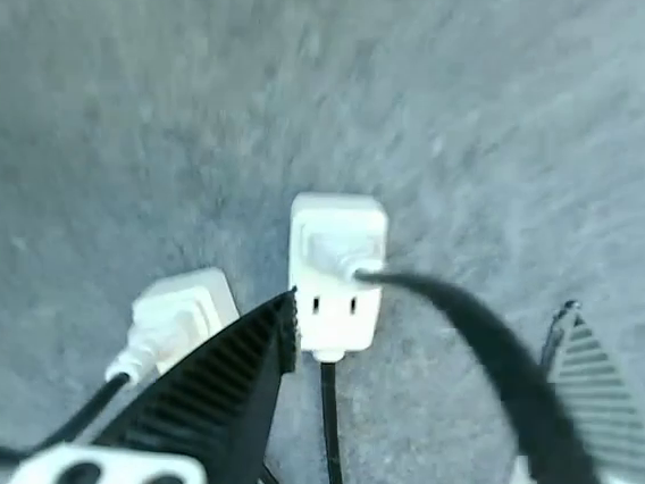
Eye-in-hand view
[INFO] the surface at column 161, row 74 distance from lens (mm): 178
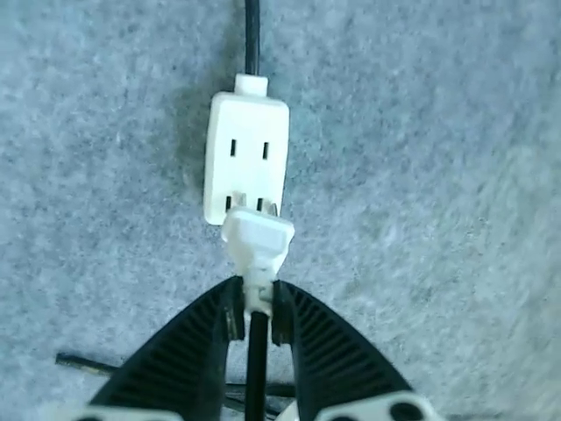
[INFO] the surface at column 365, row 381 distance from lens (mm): 88
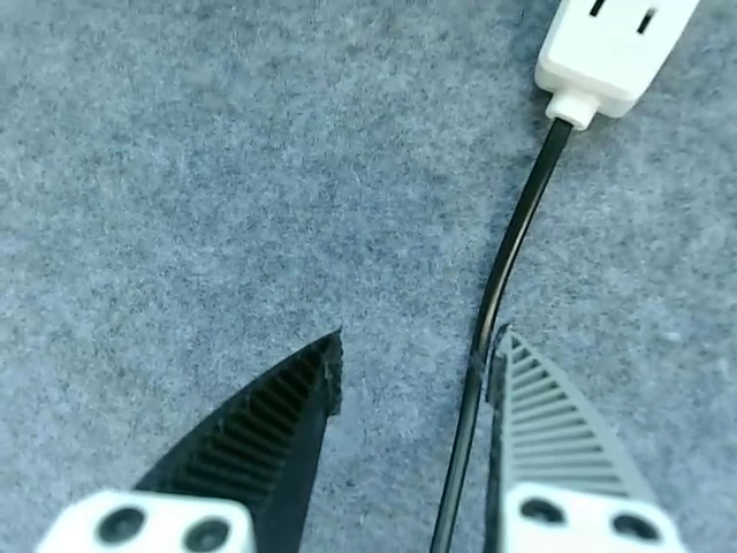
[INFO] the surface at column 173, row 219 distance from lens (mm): 197
